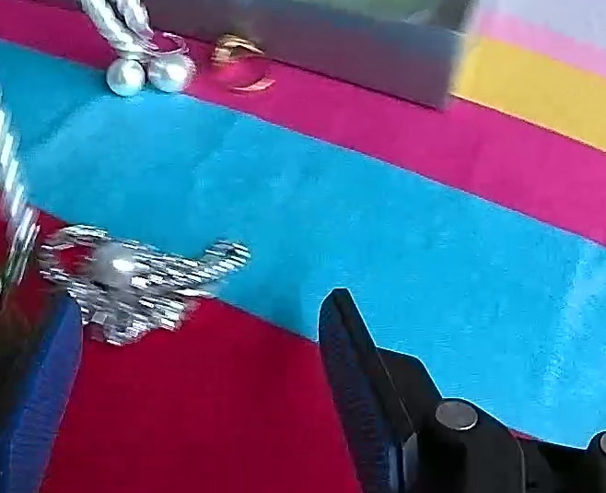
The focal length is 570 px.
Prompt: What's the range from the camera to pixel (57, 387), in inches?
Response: Approximately 4 inches.

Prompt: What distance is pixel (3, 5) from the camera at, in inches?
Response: I'd say 9 inches.

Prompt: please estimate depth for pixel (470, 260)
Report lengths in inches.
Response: 6 inches or so.

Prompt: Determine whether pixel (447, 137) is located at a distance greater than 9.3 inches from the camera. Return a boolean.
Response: False

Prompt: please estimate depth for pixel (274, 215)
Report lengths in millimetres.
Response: That's 166 millimetres.

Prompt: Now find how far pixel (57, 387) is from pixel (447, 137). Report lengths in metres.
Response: Around 0.14 metres.

